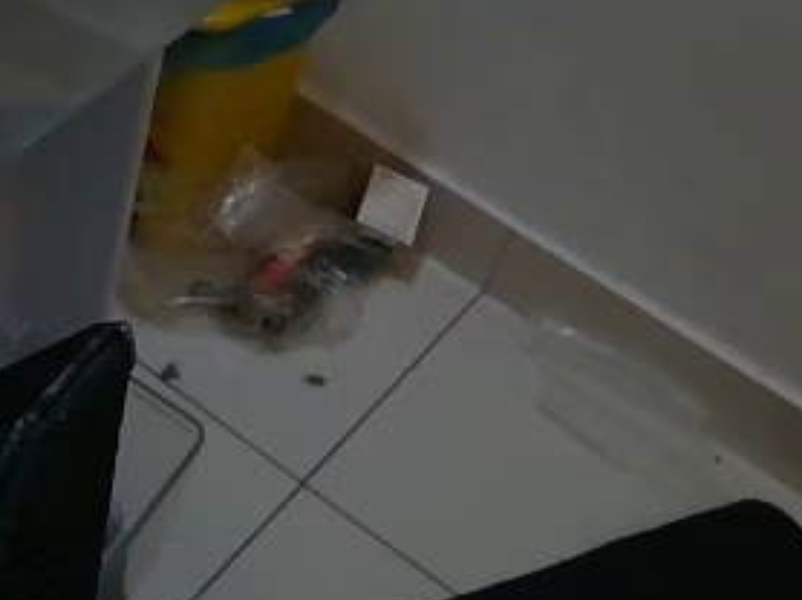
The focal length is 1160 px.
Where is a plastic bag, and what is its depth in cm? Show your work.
Pixel: (272, 266)
Opposite edges: (190, 228), (345, 333)
Size in pixels = sqrt((345 - 190)^2 + (333 - 228)^2) = 187 px
Actual size ≈ 18.3 cm
Depth = focal length * actual size / size in pixels = 1160 * 18.3 / 187 = 113.5 cm
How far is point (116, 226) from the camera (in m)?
0.528
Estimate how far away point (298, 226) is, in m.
1.111
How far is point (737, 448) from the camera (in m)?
1.183
